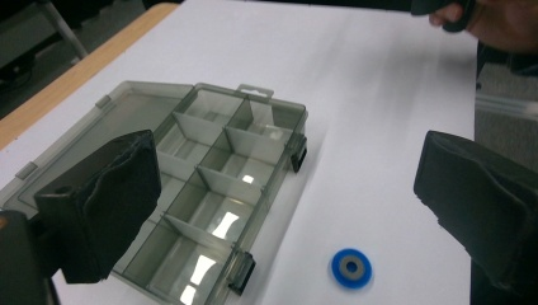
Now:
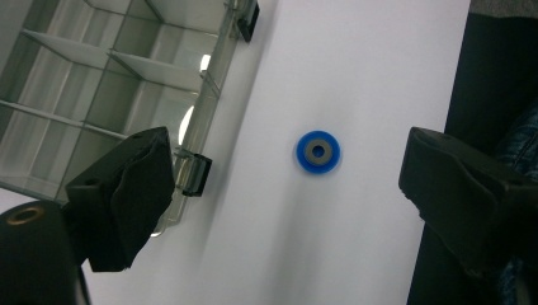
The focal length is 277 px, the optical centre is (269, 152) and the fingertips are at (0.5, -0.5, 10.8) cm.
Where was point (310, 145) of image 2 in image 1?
[344, 260]
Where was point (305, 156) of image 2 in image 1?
[339, 270]
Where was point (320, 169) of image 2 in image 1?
[353, 284]
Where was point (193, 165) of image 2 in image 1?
[242, 262]
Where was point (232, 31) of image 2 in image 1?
[286, 163]
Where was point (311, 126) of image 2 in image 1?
[345, 244]
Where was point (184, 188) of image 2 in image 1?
[231, 281]
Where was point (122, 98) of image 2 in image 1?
[192, 201]
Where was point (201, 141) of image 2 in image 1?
[250, 242]
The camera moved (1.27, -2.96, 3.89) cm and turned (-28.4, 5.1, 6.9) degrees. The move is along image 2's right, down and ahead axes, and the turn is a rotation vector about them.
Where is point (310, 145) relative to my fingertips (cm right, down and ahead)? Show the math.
In image 1: (344, 260)
Lens distortion: small
With the camera's turn undone = (344, 260) rotated by (28.4, -5.1, -6.9) degrees = (318, 110)
Disparity in y = 110 - 145 = -35 px
Pixels from centre = 110 - 152 = -42 px
Depth = (focal length * move down - pixels from centre * move ahead) / disparity = (277 * (-2.96) - (-42) * 3.89) / (-35) = (-819.92 - (-163.38)) / (-35) = -656.54 / (-35) = 18.8 cm
Right of the camera = (x - centre x) * depth / focal length = (310 - 269) * 18.8 / 277 = 2.8 cm
Down from the camera = (y - centre y) * depth / focal length = (145 - 152) * 18.8 / 277 = -0.5 cm
Offset = (right, down, depth) - fingertips = (2.8, -0.5, 18.8) - (0.5, -0.5, 10.8) = (2.3, 0.0, 8.0) cm
If I closed now, would that point be between the fingertips? no
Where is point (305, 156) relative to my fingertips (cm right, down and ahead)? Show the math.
In image 1: (339, 270)
Lens distortion: small
With the camera's turn undone = (339, 270) rotated by (28.4, -5.1, -6.9) degrees = (313, 119)
Disparity in y = 119 - 156 = -37 px
Pixels from centre = 119 - 152 = -33 px
Depth = (focal length * move down - pixels from centre * move ahead) / disparity = (277 * (-2.96) - (-33) * 3.89) / (-37) = (-819.92 - (-128.37)) / (-37) = -691.55 / (-37) = 18.7 cm
Right of the camera = (x - centre x) * depth / focal length = (305 - 269) * 18.7 / 277 = 2.4 cm
Down from the camera = (y - centre y) * depth / focal length = (156 - 152) * 18.7 / 277 = 0.3 cm
Offset = (right, down, depth) - fingertips = (2.4, 0.3, 18.7) - (0.5, -0.5, 10.8) = (1.9, 0.8, 7.9) cm
If I closed now, would that point be between the fingertips? no
